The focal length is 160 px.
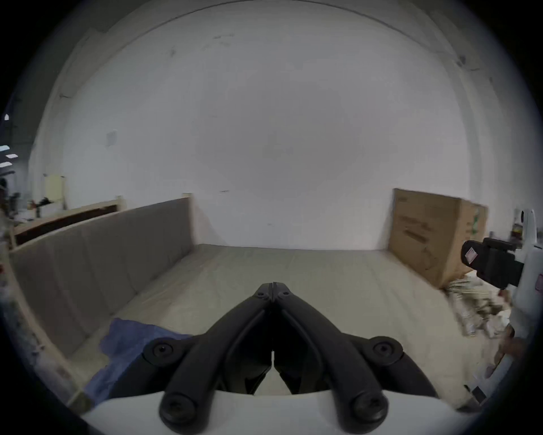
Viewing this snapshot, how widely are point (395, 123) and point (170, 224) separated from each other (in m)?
1.709

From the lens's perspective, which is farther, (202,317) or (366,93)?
(366,93)

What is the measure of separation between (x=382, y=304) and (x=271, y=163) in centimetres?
97.6

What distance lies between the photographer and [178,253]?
33.60 inches

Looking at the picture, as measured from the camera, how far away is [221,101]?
90.5 centimetres

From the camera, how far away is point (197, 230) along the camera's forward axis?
1120 millimetres

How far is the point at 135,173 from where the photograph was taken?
104.6 centimetres

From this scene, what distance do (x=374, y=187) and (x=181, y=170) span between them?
54.84 inches

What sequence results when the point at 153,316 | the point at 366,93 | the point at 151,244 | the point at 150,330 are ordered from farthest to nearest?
the point at 366,93
the point at 151,244
the point at 153,316
the point at 150,330

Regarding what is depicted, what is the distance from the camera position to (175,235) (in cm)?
83.8

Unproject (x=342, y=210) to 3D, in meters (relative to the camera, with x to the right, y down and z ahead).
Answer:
(0.484, -0.054, 1.025)

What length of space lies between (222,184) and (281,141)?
481mm

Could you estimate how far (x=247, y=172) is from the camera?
101.1cm

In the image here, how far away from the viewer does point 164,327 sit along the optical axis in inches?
14.48

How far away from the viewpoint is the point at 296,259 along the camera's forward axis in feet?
3.063

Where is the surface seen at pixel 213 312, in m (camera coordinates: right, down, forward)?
(-0.209, 0.335, 0.487)

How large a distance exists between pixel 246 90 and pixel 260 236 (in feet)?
3.424

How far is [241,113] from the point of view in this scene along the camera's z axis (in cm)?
92.3

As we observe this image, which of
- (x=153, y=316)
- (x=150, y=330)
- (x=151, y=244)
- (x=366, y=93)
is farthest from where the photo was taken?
(x=366, y=93)

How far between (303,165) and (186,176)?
32.45 inches

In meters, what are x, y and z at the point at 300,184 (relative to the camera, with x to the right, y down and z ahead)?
(0.185, -0.219, 1.008)

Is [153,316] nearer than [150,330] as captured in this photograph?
No

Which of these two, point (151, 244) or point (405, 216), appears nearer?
point (151, 244)
